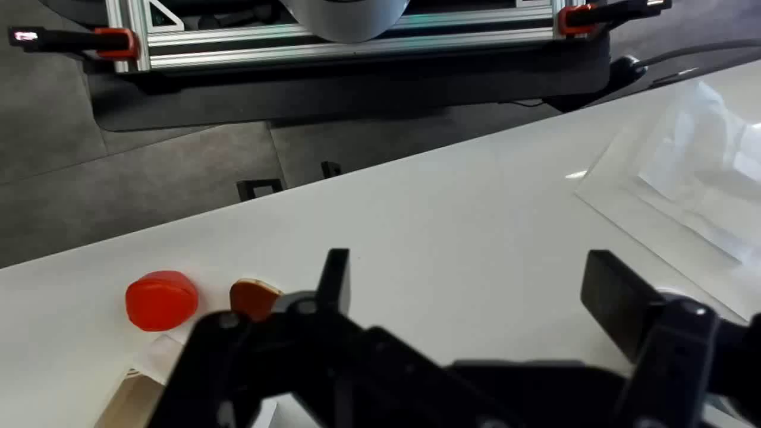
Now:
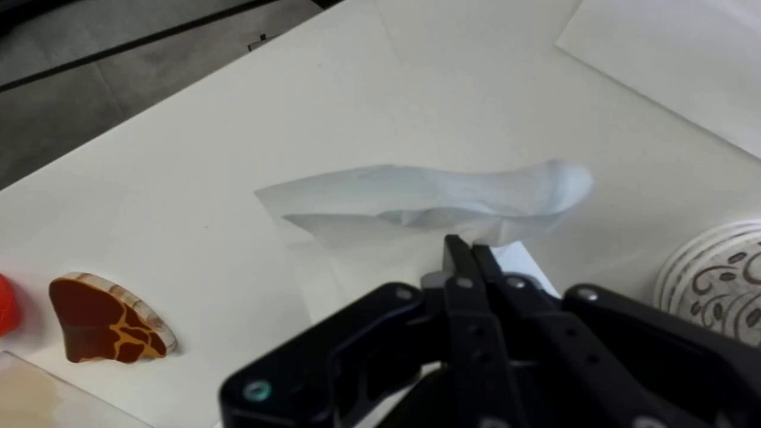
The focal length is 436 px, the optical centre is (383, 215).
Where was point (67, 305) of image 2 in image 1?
[241, 301]
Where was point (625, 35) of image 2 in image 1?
[613, 190]
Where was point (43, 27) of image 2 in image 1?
[214, 95]
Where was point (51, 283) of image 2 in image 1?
[234, 284]
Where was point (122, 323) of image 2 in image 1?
hidden
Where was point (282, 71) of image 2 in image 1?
[431, 172]
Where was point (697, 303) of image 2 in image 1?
hidden
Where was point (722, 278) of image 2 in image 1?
hidden
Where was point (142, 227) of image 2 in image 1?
[311, 253]
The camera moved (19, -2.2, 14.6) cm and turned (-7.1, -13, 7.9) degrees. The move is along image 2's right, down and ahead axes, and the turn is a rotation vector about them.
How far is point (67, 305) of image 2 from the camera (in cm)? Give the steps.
Same point in image 1: (241, 301)
Lens distortion: small
With the camera's turn undone = (241, 301) rotated by (7.1, 13, -7.9) degrees = (354, 254)
Parallax in x = 354 - 67 = 287 px
Pixels from centre = 354 - 383 = -29 px
Depth = (focal length * move right - pixels from centre * move ahead) / parallax = (436 * 19 - (-29) * 14.6) / 287 = (8284 - (-423.4)) / 287 = 8707.4 / 287 = 30.3 cm
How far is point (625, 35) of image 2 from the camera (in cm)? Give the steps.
Same point in image 1: (613, 190)
Lens distortion: small
With the camera's turn undone = (613, 190) rotated by (7.1, 13, -7.9) degrees = (755, 81)
Parallax in x = 755 - 625 = 130 px
Pixels from centre = 755 - 383 = 372 px
Depth = (focal length * move right - pixels from centre * move ahead) / parallax = (436 * 19 - 372 * 14.6) / 130 = (8284 - 5431.2) / 130 = 2852.8 / 130 = 21.9 cm
